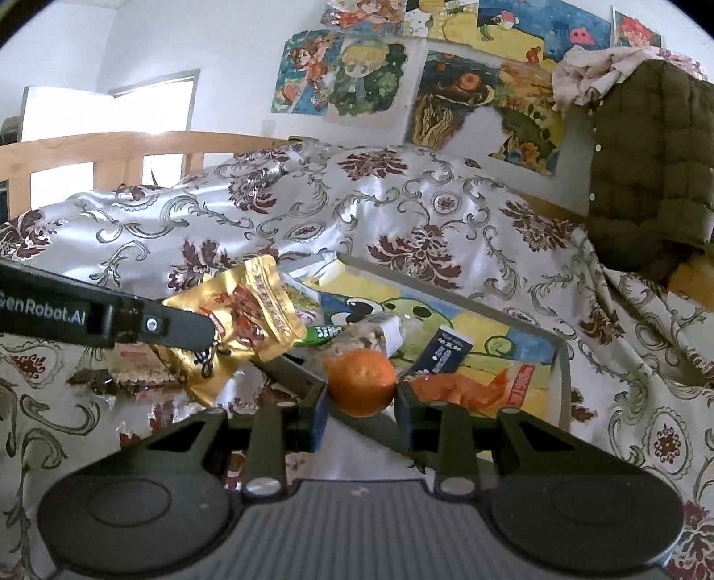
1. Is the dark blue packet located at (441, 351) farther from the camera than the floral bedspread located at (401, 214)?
no
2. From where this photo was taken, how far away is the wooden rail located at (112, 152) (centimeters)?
around 42.8 centimeters
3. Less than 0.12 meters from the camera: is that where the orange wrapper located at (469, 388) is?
no
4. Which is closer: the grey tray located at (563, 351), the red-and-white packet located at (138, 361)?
the red-and-white packet
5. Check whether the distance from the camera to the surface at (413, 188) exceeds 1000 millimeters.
no
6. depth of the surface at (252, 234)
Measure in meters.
around 0.518 meters
